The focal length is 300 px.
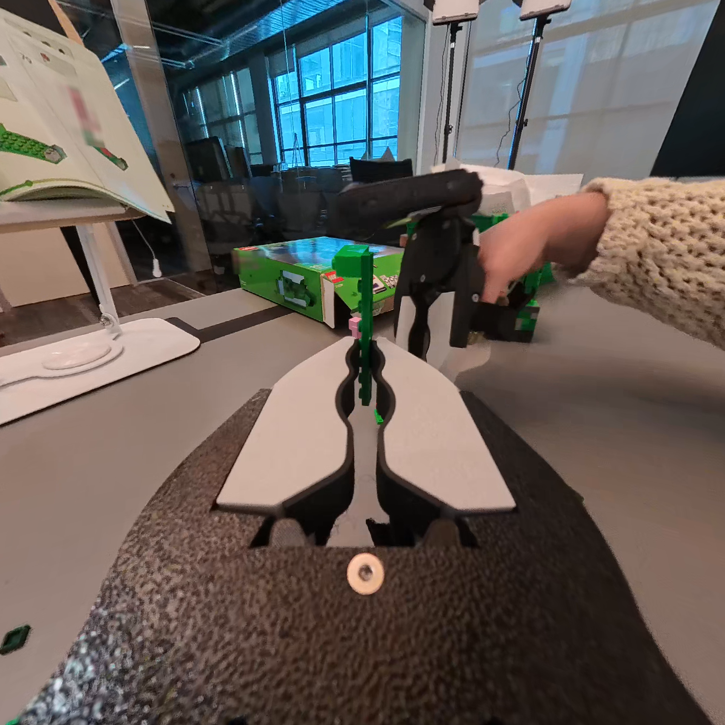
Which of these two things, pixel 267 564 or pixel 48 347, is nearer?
pixel 267 564

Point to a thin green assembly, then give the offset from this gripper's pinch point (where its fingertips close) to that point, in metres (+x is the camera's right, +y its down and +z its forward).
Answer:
(365, 325), offset (0.001, -0.005, -0.025)

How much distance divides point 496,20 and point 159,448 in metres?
4.866

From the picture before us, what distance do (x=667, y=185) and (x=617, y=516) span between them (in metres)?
0.228

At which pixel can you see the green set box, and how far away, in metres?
(290, 278), 0.467 metres

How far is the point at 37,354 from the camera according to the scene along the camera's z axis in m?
0.364

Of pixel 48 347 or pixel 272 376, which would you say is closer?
pixel 272 376

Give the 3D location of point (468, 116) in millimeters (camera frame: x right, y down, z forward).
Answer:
(1267, -2939, 3639)

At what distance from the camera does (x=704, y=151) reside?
1768mm

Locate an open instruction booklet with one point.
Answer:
(59, 129)

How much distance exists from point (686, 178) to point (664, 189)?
3353 mm

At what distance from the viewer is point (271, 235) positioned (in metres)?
3.365

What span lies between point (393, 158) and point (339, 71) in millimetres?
1607

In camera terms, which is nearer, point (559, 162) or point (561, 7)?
point (561, 7)

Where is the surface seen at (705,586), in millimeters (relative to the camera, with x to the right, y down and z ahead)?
(176, 115, 156)

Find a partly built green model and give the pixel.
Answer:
(525, 313)

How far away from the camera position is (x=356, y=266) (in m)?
0.109

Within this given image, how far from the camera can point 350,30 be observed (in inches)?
151.76

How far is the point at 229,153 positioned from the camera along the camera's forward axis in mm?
3562

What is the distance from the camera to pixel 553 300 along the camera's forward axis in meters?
0.527

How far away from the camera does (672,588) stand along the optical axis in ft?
0.510
